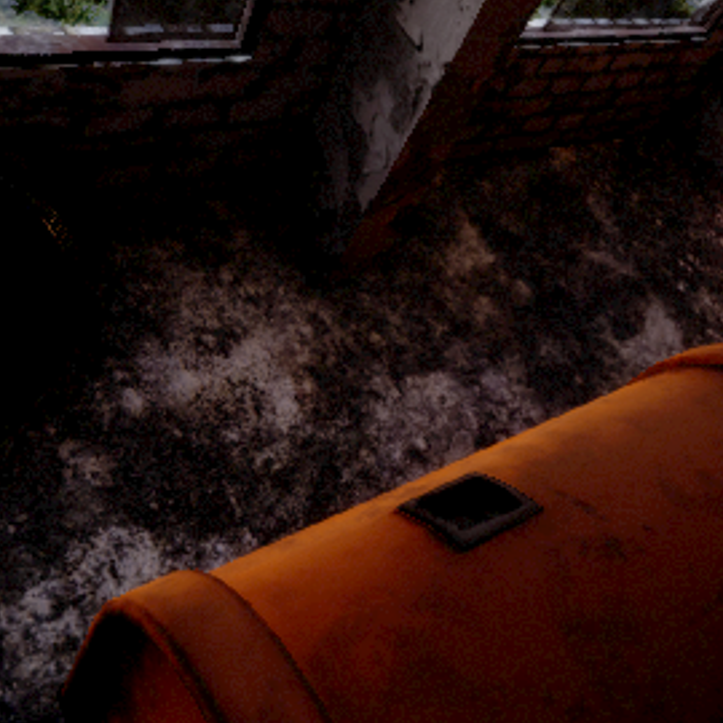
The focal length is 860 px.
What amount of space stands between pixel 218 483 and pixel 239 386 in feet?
1.99

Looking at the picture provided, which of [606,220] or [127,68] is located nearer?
[127,68]

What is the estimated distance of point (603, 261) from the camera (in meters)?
7.17

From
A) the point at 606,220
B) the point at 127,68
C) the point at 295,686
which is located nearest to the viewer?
the point at 295,686

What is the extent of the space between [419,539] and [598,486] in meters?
0.76

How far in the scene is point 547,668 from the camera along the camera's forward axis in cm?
282

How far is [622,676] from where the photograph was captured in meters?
2.87

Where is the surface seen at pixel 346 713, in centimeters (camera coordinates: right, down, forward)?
(-1, 95, 263)

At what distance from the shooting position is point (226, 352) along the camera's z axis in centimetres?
555

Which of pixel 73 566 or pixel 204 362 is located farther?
pixel 204 362

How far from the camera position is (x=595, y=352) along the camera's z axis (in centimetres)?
659

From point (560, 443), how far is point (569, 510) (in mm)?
507

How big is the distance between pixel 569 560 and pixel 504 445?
89 cm

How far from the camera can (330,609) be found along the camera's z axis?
9.56 feet

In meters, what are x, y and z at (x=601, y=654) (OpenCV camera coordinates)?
(0.79, 0.93, 2.89)

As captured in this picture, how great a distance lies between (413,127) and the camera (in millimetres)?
4770

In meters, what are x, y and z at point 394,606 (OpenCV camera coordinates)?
(0.13, 0.75, 2.92)

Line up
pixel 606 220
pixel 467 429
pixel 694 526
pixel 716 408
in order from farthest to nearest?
pixel 606 220, pixel 467 429, pixel 716 408, pixel 694 526

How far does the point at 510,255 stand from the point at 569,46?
1.73m

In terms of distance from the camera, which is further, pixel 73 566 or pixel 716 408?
pixel 73 566

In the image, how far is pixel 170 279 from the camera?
563 cm

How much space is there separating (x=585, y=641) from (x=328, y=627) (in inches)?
32.5

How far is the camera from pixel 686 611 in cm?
307
